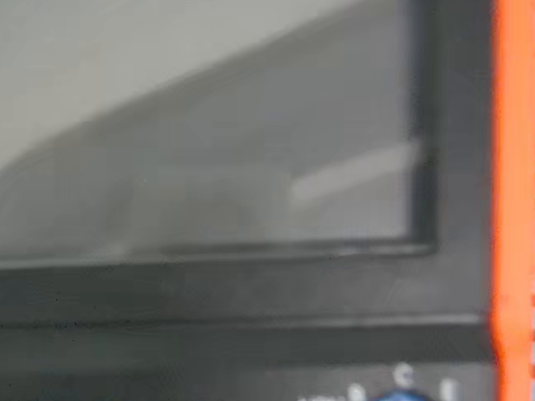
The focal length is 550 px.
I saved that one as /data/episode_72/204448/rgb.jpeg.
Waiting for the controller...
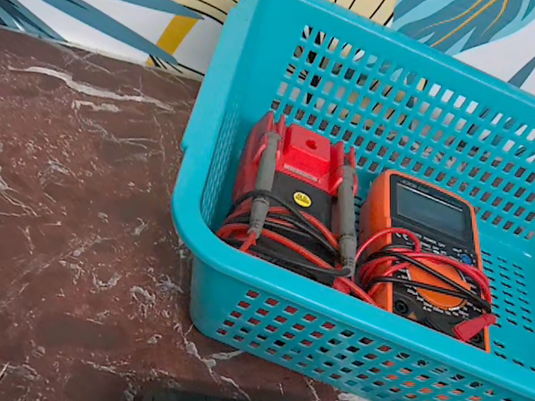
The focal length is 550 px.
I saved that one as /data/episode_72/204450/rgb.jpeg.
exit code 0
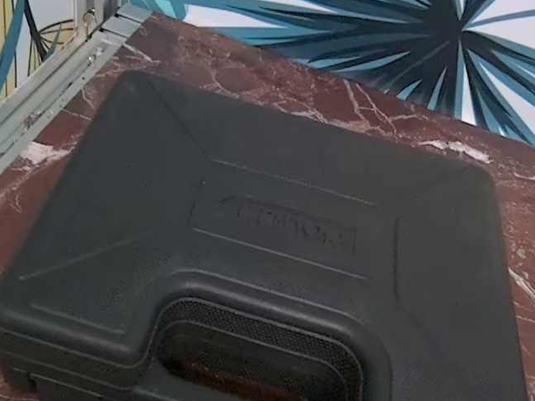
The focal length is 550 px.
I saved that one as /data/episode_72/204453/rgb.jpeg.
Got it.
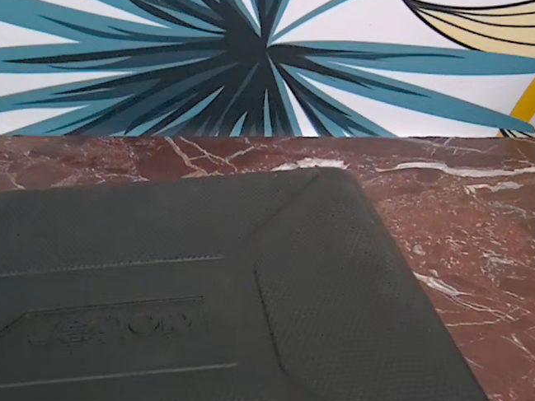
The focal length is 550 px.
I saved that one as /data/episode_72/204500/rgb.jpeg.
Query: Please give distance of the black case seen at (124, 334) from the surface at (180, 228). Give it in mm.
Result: 59 millimeters.
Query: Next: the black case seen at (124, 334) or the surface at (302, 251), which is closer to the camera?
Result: The black case seen at (124, 334).
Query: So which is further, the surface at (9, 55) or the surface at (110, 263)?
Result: The surface at (9, 55).
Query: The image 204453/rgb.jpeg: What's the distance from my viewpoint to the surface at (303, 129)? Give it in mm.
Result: 335 millimeters.
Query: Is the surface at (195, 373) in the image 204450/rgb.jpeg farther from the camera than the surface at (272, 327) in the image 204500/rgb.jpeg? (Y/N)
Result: Y.
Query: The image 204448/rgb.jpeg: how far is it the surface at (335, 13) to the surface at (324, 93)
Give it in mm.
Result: 7 millimeters.
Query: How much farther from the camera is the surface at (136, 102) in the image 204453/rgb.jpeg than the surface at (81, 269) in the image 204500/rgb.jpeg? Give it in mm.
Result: 122 millimeters.
